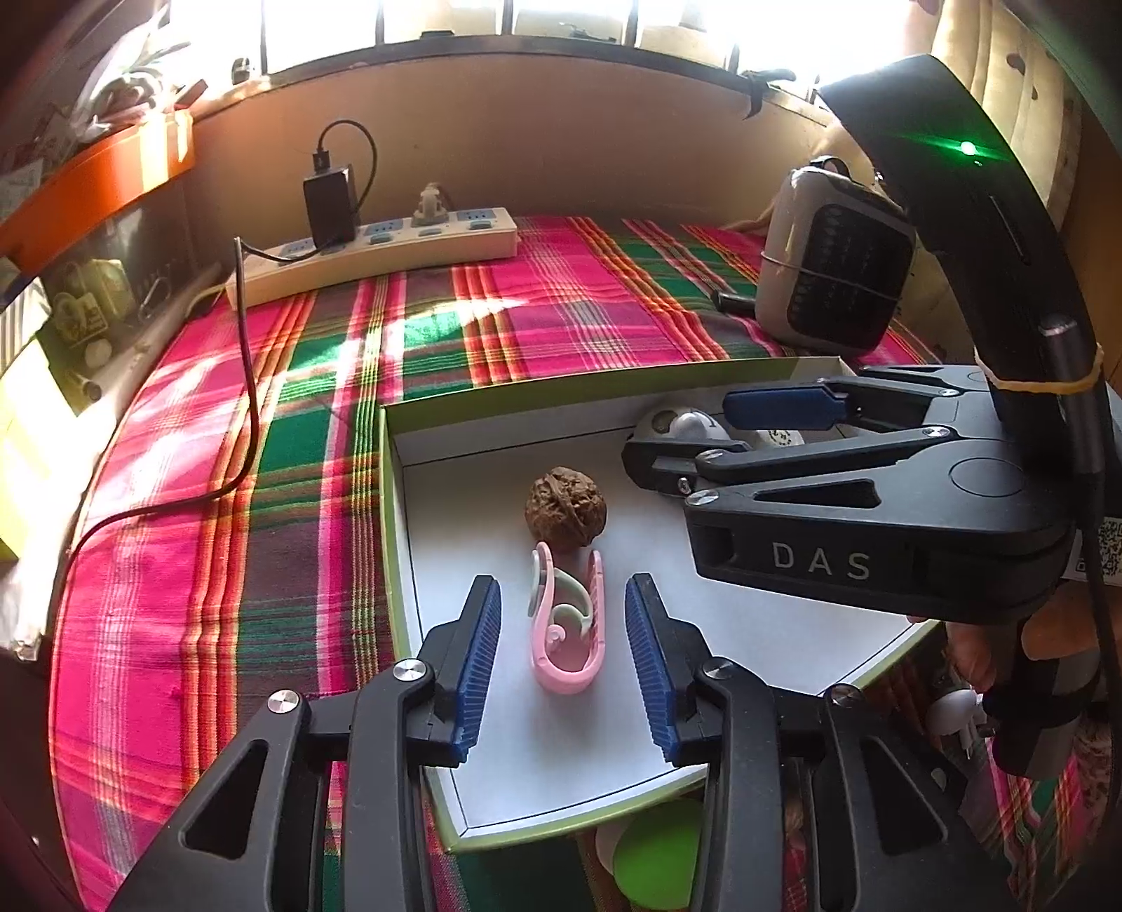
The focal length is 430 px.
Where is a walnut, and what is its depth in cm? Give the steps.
Position in the image: (564, 514)
Endpoints: (541, 475), (588, 545)
Apparent span = sqrt((588 - 541)^2 + (545 - 475)^2) = 84 px
Actual span ≈ 2.9 cm
Depth = focal length * actual span / apparent span = 430 * 2.9 / 84 = 14.8 cm
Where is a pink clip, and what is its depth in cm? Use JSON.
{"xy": [569, 621], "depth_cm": 12.7}
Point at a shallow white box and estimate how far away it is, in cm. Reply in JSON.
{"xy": [562, 757], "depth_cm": 11.2}
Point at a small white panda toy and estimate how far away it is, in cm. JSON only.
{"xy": [684, 424], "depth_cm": 17.0}
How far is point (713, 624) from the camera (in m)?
0.143
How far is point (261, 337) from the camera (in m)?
0.242
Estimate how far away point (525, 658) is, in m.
0.132
